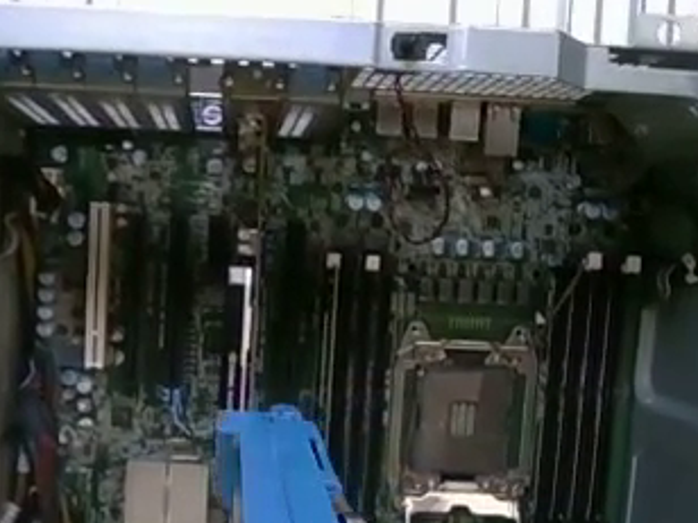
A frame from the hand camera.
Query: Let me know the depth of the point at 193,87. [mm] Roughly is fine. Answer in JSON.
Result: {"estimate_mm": 366}
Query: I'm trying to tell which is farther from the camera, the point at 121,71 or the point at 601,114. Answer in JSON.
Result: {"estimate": "point at 601,114"}
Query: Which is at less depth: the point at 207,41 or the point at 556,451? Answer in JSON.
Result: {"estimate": "point at 207,41"}
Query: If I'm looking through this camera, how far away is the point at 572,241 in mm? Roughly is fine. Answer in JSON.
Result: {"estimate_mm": 501}
